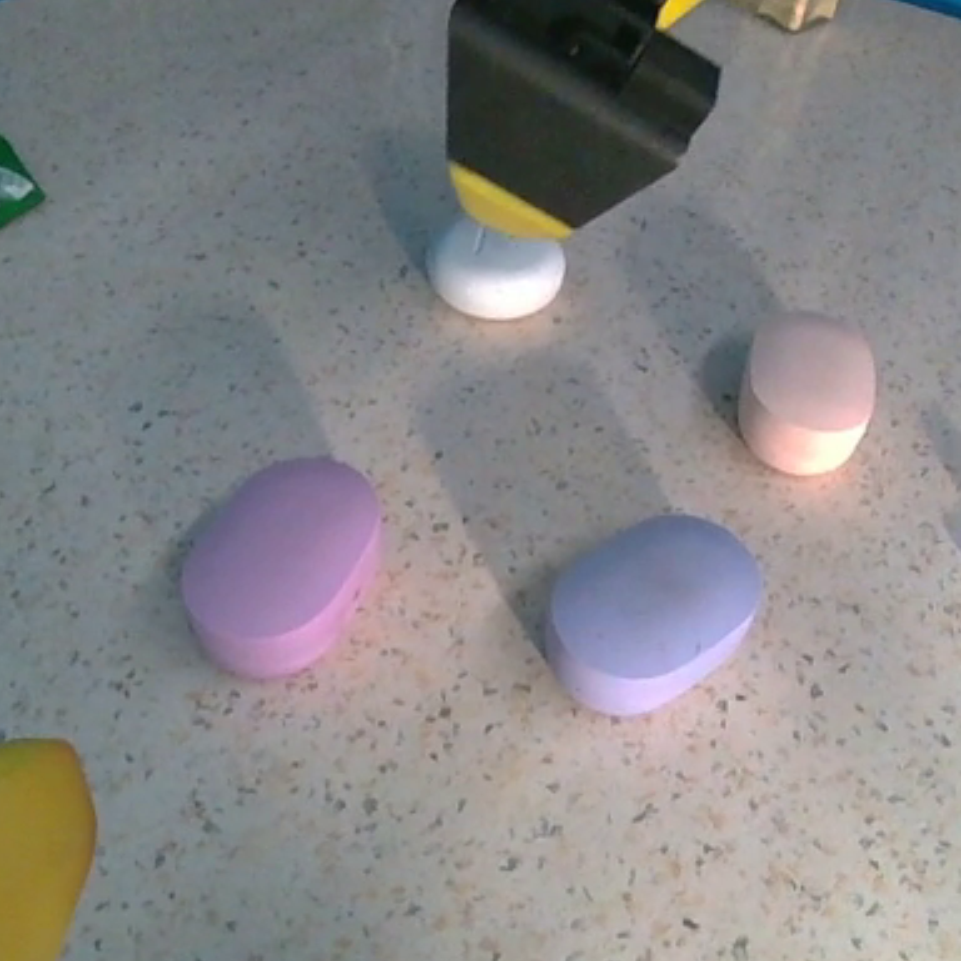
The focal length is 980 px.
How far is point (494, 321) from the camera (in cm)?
34.8
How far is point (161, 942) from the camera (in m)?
0.203
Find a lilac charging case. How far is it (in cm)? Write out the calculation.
Pixel: (281, 566)
Edge pixels: (225, 666), (337, 462)
Size in pixels = √((337 − 225)² + (666 − 462)²) = 233 px
Physical size ≈ 6.0 cm
Depth = focal length × physical size / size in pixels = 980 × 6.0 / 233 = 25.2 cm
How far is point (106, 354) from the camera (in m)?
0.318
